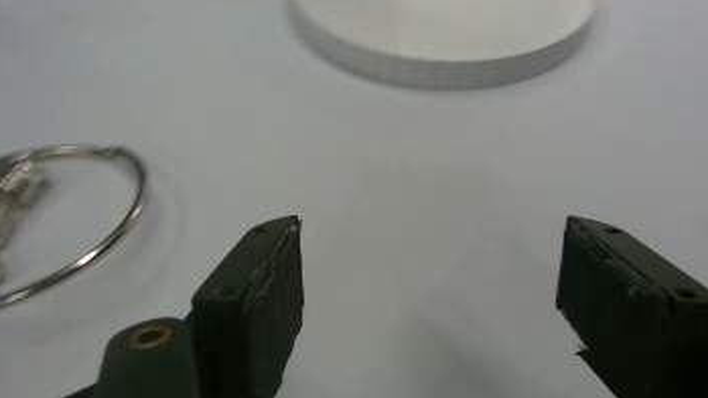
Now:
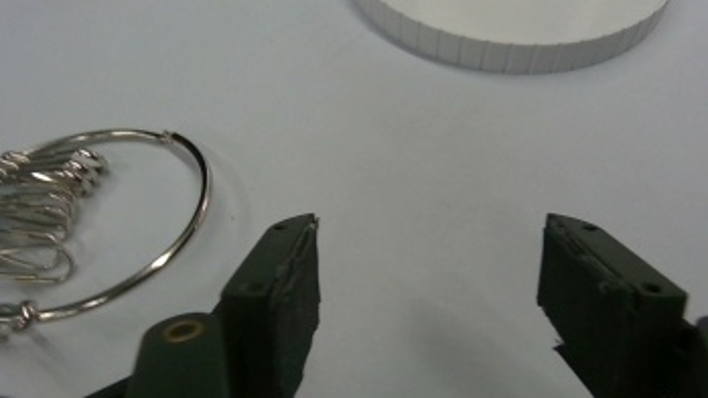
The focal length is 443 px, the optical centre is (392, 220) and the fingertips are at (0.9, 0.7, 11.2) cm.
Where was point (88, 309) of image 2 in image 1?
[8, 306]
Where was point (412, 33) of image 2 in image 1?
[352, 56]
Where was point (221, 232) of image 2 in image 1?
[156, 237]
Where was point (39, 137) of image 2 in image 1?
out of view
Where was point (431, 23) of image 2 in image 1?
[368, 45]
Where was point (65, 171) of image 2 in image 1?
[4, 184]
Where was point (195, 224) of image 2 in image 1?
[124, 228]
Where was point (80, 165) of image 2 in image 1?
[20, 178]
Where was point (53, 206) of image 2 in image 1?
out of view
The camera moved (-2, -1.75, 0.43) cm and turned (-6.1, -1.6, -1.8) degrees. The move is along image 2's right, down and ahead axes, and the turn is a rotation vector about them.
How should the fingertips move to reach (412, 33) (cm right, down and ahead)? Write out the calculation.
Match in image 1: (352, 56)
Lens distortion: small
With the camera's turn undone = (352, 56) rotated by (6.1, 1.6, 1.8) degrees = (369, -1)
Disparity in x = 369 − 412 = -43 px
Pixels from centre = 369 − 392 = -23 px
Depth = (focal length × move right − pixels from centre × move ahead) / disparity = (443 × (-2) − (-23) × 0.43) / (-43) = (-886 − (-9.89)) / (-43) = -876.11 / (-43) = 20.4 cm
Right of the camera = (x − centre x) × depth / focal length = (412 − 392) × 20.4 / 443 = 0.9 cm
Down from the camera = (y − centre y) × depth / focal length = (33 − 220) × 20.4 / 443 = -8.6 cm
Offset = (right, down, depth) − fingertips = (0.9, -8.6, 20.4) − (0.9, 0.7, 11.2) = (0.0, -9.3, 9.2) cm
Is that point where the fingertips would close? no
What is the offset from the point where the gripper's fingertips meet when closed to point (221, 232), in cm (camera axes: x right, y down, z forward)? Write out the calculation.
Match in image 1: (156, 237)
Lens distortion: small
With the camera's turn undone = (156, 237) rotated by (6.1, 1.6, 1.8) degrees = (171, 183)
Disparity in x = 171 − 221 = -50 px
Pixels from centre = 171 − 392 = -221 px
Depth = (focal length × move right − pixels from centre × move ahead) / disparity = (443 × (-2) − (-221) × 0.43) / (-50) = (-886 − (-95.03)) / (-50) = -790.97 / (-50) = 15.8 cm
Right of the camera = (x − centre x) × depth / focal length = (221 − 392) × 15.8 / 443 = -6.1 cm
Down from the camera = (y − centre y) × depth / focal length = (232 − 220) × 15.8 / 443 = 0.4 cm
Offset = (right, down, depth) − fingertips = (-6.1, 0.4, 15.8) − (0.9, 0.7, 11.2) = (-7.0, -0.3, 4.6) cm
Is that point where the fingertips would close? no
